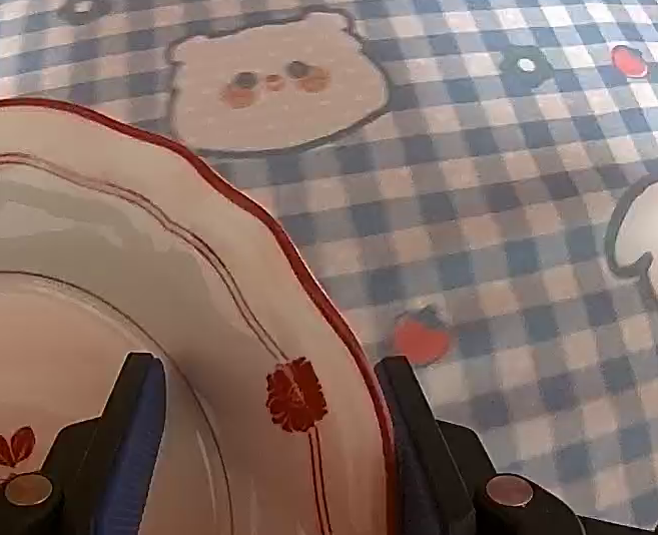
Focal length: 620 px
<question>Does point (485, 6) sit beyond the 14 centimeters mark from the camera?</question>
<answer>Yes</answer>
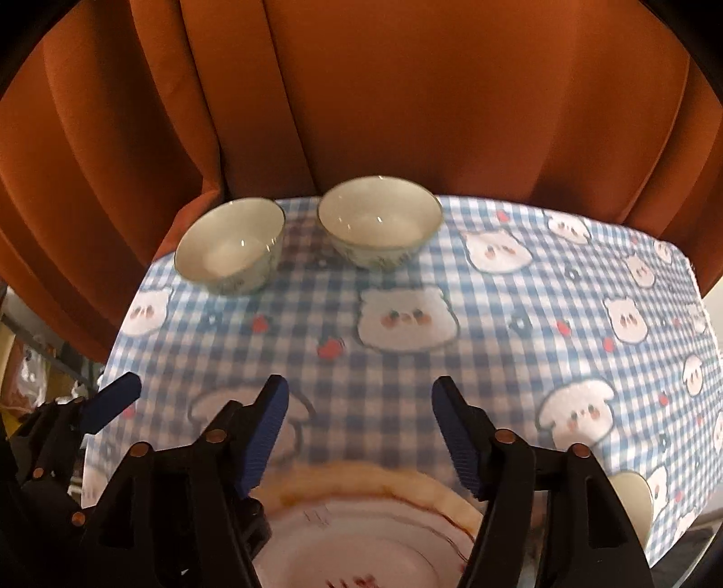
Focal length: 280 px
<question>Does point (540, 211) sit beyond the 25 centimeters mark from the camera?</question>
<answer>Yes</answer>
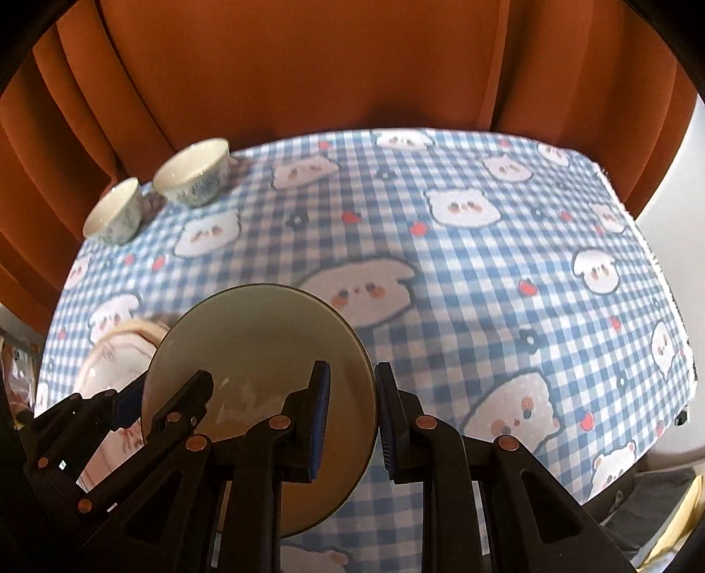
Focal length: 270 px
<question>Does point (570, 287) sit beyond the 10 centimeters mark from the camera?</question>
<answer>Yes</answer>
